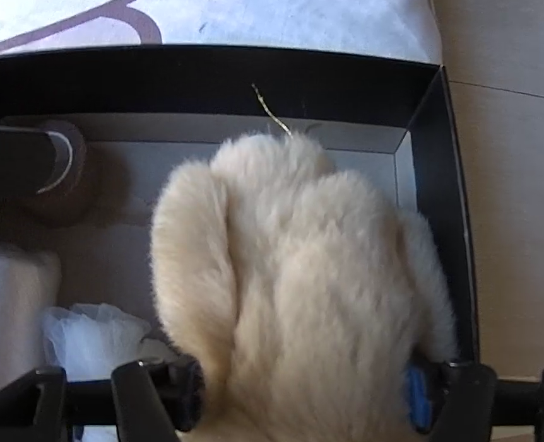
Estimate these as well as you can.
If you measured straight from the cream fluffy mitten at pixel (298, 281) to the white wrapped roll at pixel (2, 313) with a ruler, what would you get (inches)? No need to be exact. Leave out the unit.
5
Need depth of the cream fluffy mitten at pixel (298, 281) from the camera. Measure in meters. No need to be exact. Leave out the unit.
0.10
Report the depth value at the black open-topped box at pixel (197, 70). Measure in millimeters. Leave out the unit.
172
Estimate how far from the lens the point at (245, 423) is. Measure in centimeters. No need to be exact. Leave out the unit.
10
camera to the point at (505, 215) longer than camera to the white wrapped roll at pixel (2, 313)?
yes
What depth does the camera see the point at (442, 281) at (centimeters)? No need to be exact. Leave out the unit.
13
